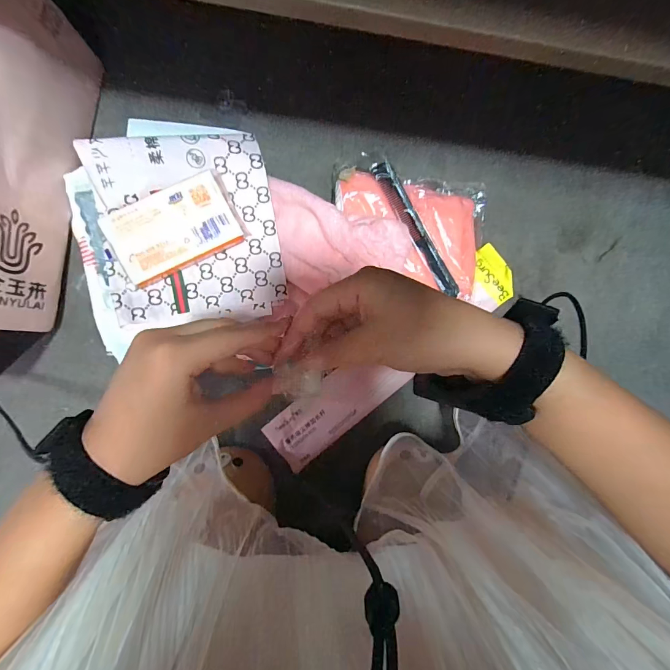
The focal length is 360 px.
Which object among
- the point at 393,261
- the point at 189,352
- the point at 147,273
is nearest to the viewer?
the point at 189,352

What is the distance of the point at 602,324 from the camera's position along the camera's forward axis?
0.50 m

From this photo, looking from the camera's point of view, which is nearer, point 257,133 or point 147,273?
point 147,273

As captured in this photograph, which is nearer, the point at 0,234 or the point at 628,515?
the point at 628,515

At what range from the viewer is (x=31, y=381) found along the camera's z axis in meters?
0.46

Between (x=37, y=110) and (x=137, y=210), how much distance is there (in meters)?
0.16

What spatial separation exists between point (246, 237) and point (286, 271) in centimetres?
5.4

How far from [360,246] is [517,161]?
276mm

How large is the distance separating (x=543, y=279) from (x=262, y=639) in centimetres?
49.1

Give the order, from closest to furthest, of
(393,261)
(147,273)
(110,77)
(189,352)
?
1. (189,352)
2. (147,273)
3. (393,261)
4. (110,77)

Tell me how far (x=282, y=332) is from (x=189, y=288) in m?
0.17

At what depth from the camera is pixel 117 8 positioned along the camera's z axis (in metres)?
0.38

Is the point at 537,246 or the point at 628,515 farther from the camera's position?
the point at 537,246

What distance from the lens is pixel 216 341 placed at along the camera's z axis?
20.6cm

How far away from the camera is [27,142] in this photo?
0.36 meters

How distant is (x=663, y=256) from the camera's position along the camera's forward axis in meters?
0.50

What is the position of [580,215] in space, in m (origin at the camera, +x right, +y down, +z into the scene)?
(0.327, -0.159, 0.487)

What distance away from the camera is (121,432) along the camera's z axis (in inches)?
7.35

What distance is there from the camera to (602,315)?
501 millimetres

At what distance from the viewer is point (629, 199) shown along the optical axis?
48.9 centimetres

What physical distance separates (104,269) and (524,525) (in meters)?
0.42

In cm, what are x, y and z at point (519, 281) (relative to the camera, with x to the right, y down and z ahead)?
(24.4, -7.0, 48.2)

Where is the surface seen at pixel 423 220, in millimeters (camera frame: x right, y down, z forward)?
(102, -133, 425)
